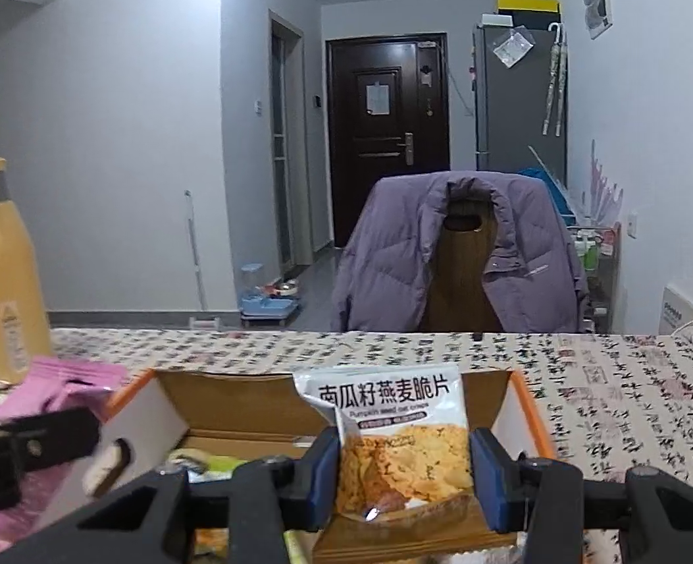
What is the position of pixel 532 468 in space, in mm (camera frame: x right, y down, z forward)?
(38, 38, 91)

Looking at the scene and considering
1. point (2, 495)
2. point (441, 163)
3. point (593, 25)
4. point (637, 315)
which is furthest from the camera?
point (441, 163)

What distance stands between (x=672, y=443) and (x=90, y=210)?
3.344 meters

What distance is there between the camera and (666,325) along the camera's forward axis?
4.202ft

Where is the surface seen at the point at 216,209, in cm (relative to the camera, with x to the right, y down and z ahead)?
(-77.1, -42.8, 280.3)

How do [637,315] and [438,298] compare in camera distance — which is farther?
[637,315]

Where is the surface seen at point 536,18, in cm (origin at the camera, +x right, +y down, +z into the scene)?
(114.4, -171.5, 262.9)

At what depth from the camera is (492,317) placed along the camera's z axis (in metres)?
1.146

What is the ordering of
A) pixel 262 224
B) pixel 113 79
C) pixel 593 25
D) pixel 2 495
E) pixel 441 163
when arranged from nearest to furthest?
pixel 2 495 < pixel 593 25 < pixel 113 79 < pixel 262 224 < pixel 441 163

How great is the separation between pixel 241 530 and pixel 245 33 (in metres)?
3.332

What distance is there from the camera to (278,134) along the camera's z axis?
372.7 cm

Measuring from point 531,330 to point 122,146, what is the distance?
106.32 inches

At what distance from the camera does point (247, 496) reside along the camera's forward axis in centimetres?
8.1

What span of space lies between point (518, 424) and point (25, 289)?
0.636 metres

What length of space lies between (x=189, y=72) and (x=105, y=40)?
74.1 cm

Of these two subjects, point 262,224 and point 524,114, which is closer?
point 524,114

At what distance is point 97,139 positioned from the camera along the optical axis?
9.218 feet

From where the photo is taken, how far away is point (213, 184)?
2765 millimetres

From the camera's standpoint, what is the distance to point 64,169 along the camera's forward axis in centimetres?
290.5

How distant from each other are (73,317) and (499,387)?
349.2cm

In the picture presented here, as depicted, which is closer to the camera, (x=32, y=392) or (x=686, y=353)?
(x=32, y=392)

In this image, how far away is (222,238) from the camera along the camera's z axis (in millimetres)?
2841

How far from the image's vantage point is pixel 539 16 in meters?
2.622
